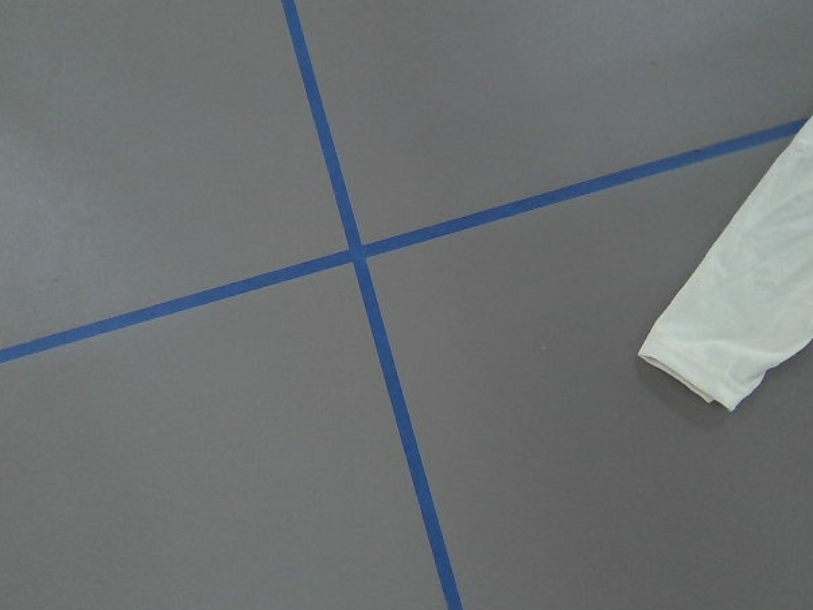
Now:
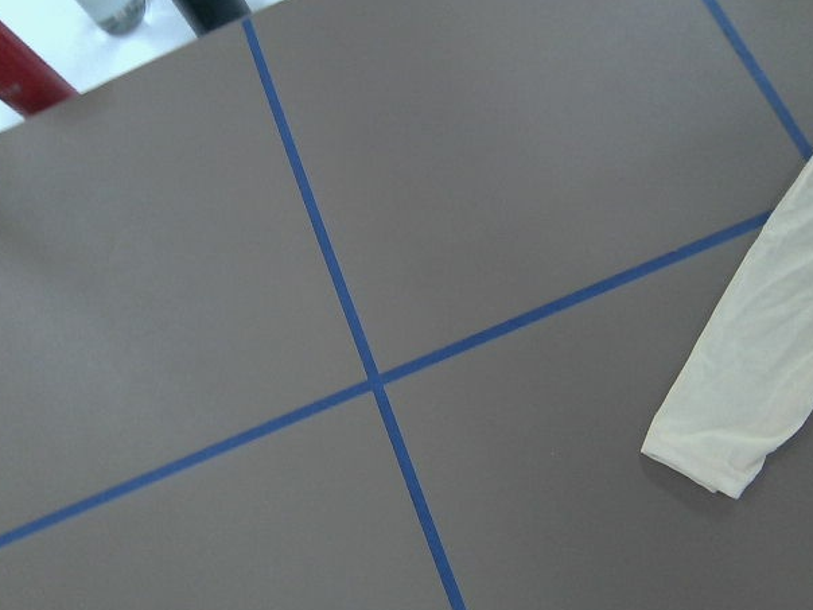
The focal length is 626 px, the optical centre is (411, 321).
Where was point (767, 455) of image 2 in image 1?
[768, 370]
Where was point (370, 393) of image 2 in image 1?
[350, 265]
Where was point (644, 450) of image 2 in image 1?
[641, 353]
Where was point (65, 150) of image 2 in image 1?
out of view
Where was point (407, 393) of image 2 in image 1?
[390, 268]
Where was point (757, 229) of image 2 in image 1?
[789, 137]
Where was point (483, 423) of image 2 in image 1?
[473, 309]
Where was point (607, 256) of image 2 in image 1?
[628, 145]
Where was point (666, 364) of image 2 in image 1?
[676, 267]
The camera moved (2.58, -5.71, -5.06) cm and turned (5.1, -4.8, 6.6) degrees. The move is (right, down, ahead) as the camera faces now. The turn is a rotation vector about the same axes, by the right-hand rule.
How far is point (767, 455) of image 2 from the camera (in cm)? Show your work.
Match in image 1: (768, 370)
Lens distortion: small
Corrected for the turn = (768, 370) rotated by (-5.1, 4.8, -6.6) degrees = (851, 383)
Disparity in x = 851 - 767 = 84 px
Pixels from centre = 851 - 411 = 440 px
Depth = (focal length × move right - pixels from centre × move ahead) / disparity = (626 × 2.58 - 440 × (-5.06)) / 84 = (1615.08 - (-2226.4)) / 84 = 3841.48 / 84 = 45.7 cm
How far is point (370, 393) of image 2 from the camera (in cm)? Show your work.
Match in image 1: (350, 265)
Lens distortion: small
Corrected for the turn = (350, 265) rotated by (-5.1, 4.8, -6.6) degrees = (400, 325)
Disparity in y = 325 - 393 = -68 px
Pixels from centre = 325 - 321 = 4 px
Depth = (focal length × move down - pixels from centre × move ahead) / disparity = (626 × (-5.71) - 4 × (-5.06)) / (-68) = (-3574.46 - (-20.24)) / (-68) = -3554.22 / (-68) = 52.3 cm
